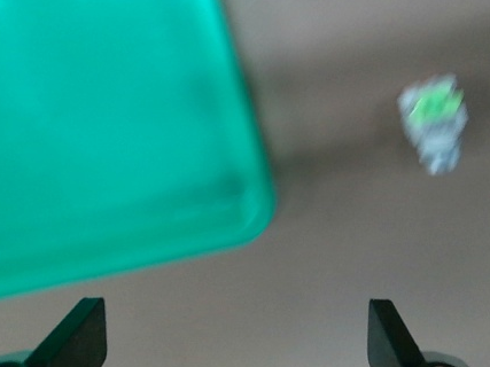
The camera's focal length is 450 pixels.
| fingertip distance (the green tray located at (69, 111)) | 25.5 cm |
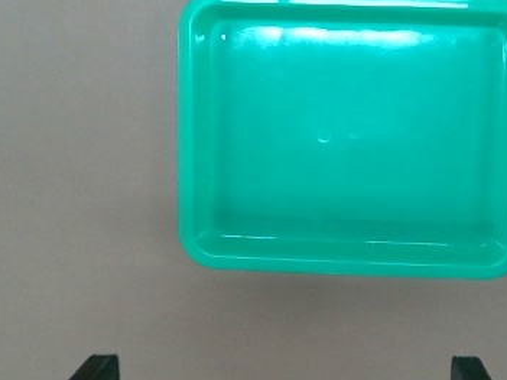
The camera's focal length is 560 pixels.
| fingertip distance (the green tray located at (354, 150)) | 39.6 cm |
